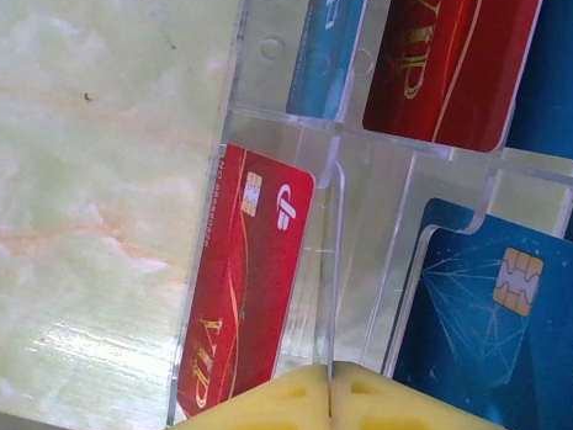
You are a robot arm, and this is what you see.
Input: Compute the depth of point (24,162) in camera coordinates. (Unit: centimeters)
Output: approximately 15.2 centimeters
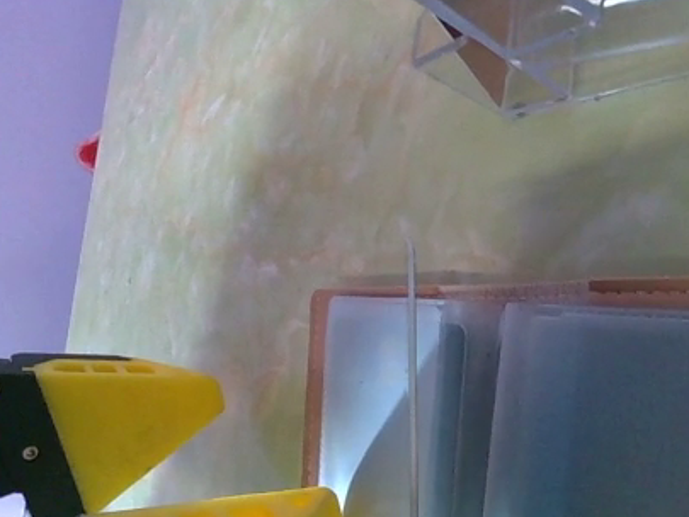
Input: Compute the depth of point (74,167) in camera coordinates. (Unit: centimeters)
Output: approximately 65.7 centimeters
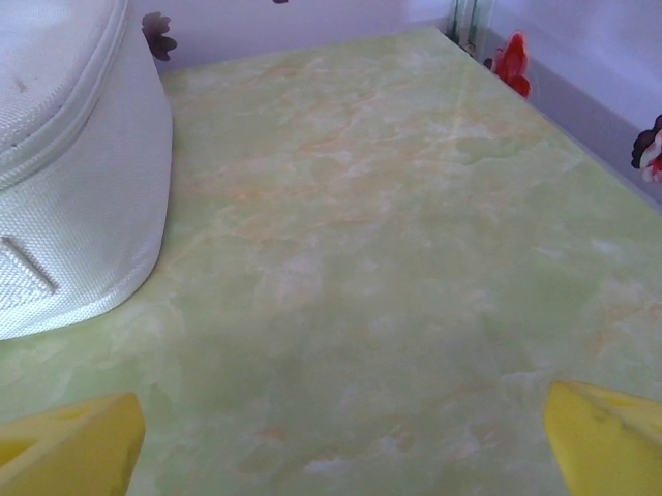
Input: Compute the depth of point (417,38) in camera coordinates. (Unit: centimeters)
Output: approximately 39.5 centimeters
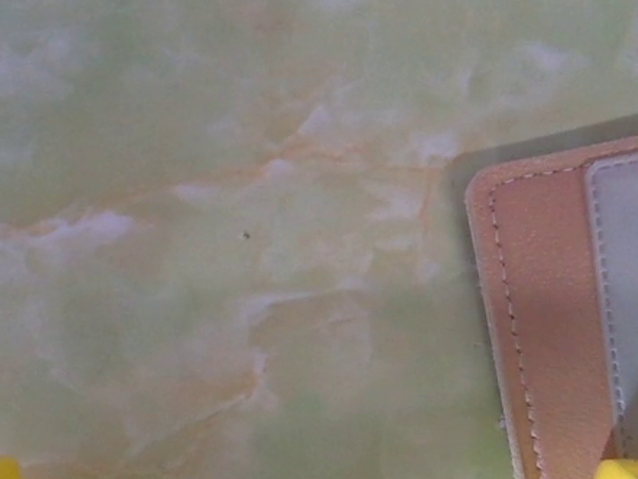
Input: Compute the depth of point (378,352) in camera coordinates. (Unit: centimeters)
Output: approximately 9.7 centimeters
